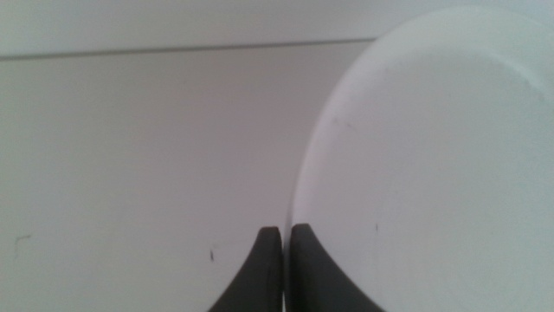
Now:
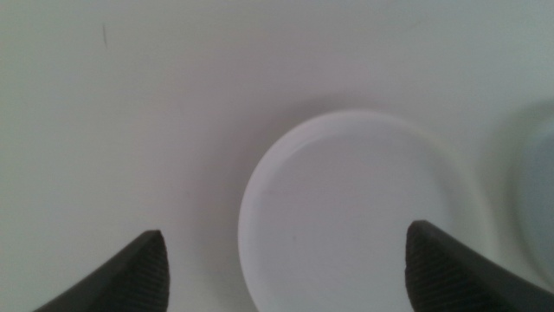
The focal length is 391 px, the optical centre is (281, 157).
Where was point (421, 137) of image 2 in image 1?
out of view
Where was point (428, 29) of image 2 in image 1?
out of view
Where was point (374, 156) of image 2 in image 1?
out of view
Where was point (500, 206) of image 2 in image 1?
out of view
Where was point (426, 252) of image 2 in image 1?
on the gripper
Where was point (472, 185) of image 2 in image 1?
out of view
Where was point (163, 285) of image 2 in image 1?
on the gripper
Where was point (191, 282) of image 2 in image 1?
out of view
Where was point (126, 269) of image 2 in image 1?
on the gripper
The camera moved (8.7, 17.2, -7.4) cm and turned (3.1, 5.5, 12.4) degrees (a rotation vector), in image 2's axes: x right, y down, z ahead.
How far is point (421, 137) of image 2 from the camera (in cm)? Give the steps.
In image 1: out of view, so can't triangulate
Depth ≈ 32.3 cm
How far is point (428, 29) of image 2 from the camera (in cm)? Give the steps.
In image 1: out of view, so can't triangulate
Depth ≈ 38.8 cm
